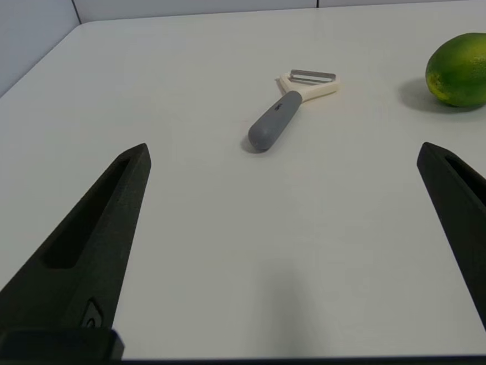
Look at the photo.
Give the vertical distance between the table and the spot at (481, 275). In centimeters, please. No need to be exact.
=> Its height is 11 centimetres.
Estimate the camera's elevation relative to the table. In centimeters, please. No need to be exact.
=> It's 19 centimetres up.
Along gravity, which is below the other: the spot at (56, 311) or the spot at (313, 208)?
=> It's the spot at (313, 208).
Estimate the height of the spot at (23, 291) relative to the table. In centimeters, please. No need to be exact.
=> It's 13 centimetres up.
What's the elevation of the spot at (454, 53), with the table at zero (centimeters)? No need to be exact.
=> It's 5 centimetres up.
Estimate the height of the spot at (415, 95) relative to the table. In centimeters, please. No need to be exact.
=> Its height is 0 centimetres.
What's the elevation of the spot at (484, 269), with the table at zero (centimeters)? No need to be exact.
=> It's 11 centimetres up.
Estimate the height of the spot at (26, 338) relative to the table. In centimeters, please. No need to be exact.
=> Its height is 13 centimetres.
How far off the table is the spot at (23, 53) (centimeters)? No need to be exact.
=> It's 2 centimetres up.
